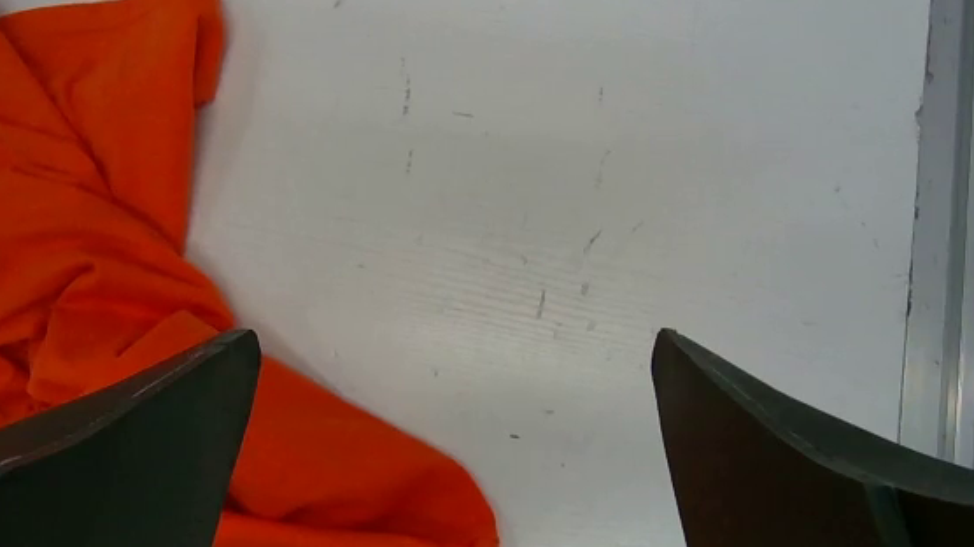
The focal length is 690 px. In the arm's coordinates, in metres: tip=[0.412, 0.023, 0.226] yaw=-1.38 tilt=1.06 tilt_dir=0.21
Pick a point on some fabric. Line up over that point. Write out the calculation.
Fabric: pixel (58, 288)
Going straight down, the gripper lands at: (488, 376)
Offset right in the picture ~ -0.206 m
Offset up in the picture ~ 0.040 m
Picture right, in the arm's axes = (cos(yaw), sin(yaw)) = (cos(-1.38), sin(-1.38)) = (0.190, -0.982)
Picture up, in the arm's axes = (-sin(yaw), cos(yaw)) = (0.982, 0.190)
Move = offset right * picture right + offset up * picture up = -0.206 * (0.190, -0.982) + 0.040 * (0.982, 0.190) = (0.000, 0.210) m
Goal = tip + move = (0.412, 0.023) + (0.000, 0.210) = (0.412, 0.233) m
Length of the move = sqrt(0.000**2 + 0.210**2) = 0.210 m
Lined up before moving (within 0.02 m)? 0.210 >= 0.02, so no
